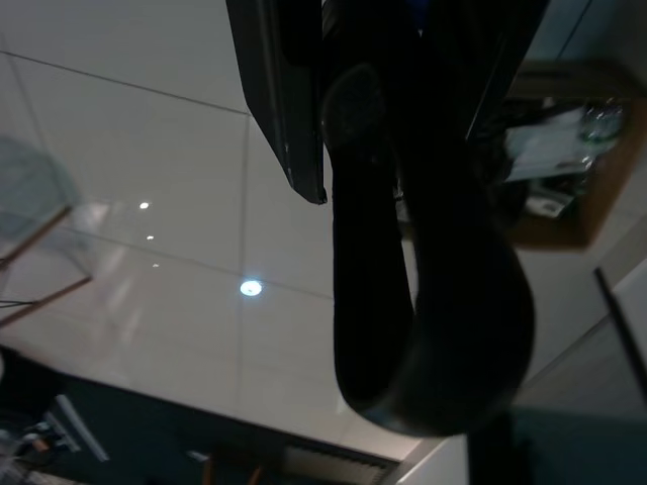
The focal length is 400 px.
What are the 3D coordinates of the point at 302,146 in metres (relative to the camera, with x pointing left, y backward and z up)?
(0.004, -0.074, 0.019)

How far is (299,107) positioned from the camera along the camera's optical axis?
65mm

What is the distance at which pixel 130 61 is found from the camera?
2.768ft

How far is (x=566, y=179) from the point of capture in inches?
30.51

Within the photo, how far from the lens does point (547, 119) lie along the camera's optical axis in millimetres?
678

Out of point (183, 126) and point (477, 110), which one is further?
point (183, 126)

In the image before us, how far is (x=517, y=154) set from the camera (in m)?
0.711

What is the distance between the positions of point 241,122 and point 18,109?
561mm

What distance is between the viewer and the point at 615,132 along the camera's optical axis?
2.141ft

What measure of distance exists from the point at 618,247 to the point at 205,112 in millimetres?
997

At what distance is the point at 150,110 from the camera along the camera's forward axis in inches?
35.90

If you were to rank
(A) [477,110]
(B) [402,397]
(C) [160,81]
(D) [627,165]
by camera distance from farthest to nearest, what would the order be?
1. (C) [160,81]
2. (D) [627,165]
3. (A) [477,110]
4. (B) [402,397]

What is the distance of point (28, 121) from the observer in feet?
3.227

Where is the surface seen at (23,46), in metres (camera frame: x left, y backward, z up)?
(0.650, -0.864, 0.433)

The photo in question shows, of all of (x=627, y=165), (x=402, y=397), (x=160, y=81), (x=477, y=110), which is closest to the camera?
(x=402, y=397)

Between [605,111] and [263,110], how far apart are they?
757 millimetres

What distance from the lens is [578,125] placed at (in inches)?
26.31

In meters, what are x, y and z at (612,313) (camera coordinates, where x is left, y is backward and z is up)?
(-0.654, -0.916, -0.150)

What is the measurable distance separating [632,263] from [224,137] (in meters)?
0.960

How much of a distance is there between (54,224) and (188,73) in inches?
25.48

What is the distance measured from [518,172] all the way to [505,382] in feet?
2.556

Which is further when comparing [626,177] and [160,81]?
[160,81]

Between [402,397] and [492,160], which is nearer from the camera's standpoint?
[402,397]
